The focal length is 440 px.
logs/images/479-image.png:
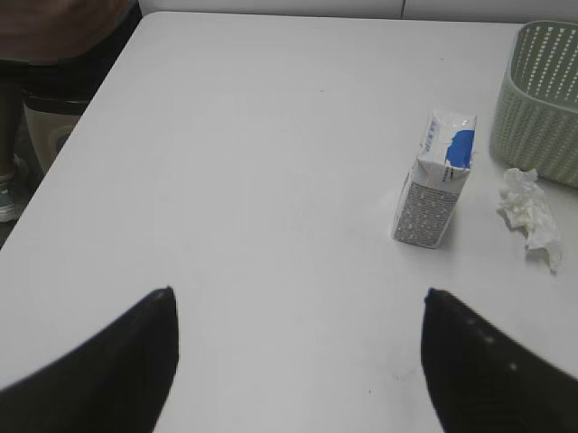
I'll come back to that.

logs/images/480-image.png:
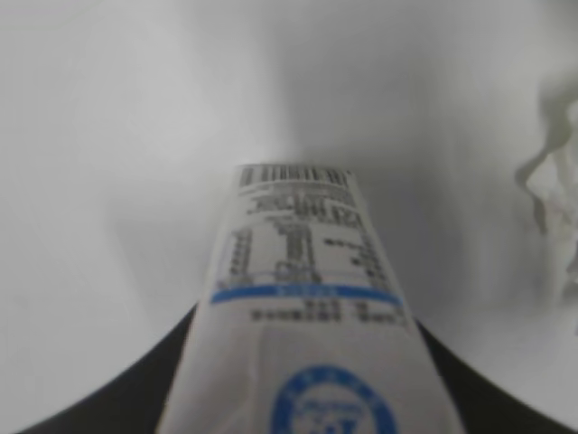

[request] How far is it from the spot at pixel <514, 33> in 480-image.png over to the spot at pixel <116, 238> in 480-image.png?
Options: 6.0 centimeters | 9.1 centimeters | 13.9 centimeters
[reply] 13.9 centimeters
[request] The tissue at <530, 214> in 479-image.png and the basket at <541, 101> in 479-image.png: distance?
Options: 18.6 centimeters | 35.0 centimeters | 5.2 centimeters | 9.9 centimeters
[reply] 9.9 centimeters
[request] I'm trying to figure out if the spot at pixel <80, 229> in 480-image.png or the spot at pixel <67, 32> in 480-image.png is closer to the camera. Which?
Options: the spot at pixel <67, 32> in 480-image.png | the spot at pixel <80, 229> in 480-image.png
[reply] the spot at pixel <67, 32> in 480-image.png
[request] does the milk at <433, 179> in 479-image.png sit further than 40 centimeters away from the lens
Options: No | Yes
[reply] No
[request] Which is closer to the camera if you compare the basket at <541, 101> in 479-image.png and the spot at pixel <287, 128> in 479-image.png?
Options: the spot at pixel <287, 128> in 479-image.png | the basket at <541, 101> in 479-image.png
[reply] the basket at <541, 101> in 479-image.png
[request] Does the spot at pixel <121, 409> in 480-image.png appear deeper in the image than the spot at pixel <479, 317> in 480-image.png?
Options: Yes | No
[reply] No
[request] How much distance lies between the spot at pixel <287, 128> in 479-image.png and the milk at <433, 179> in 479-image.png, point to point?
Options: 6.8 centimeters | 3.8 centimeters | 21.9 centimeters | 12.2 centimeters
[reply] 21.9 centimeters
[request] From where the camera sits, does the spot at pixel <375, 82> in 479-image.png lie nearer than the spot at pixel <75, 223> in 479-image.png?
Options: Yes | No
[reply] No
